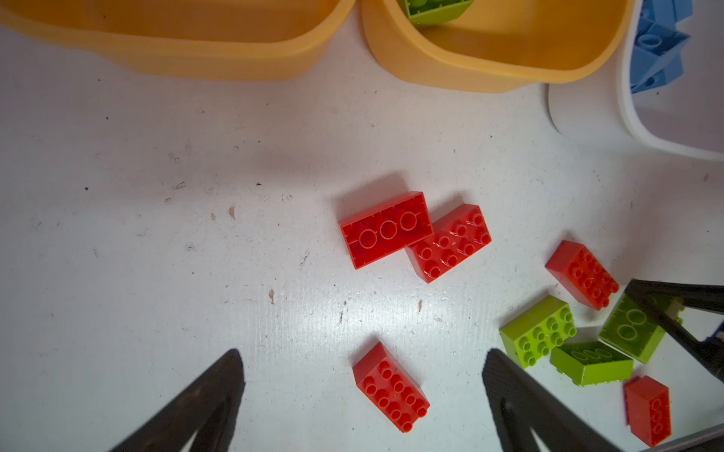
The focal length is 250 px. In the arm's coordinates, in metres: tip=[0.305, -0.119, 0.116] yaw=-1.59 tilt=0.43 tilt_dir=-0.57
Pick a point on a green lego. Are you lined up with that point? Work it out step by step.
Green lego: pixel (539, 330)
Where the gripper would land: (329, 277)
Gap right in the image ≈ 0.184 m
Gap up in the image ≈ -0.055 m
Image right, in the arm's axes = (cos(yaw), sin(yaw)) = (cos(-1.59), sin(-1.59)) = (-0.019, -1.000)
Image up, in the arm's axes = (-sin(yaw), cos(yaw)) = (1.000, -0.019)
Move = gap right × image right + gap up × image up = 0.184 × (-0.019, -1.000) + (-0.055) × (1.000, -0.019) = (-0.058, -0.183) m
New position = tip + move = (0.305, -0.119) + (-0.058, -0.183) = (0.247, -0.302) m
Length of the move = √((-0.058)² + (-0.183)²) = 0.192 m
Lined up (within 0.02 m)? 0.192 ≥ 0.02, so no
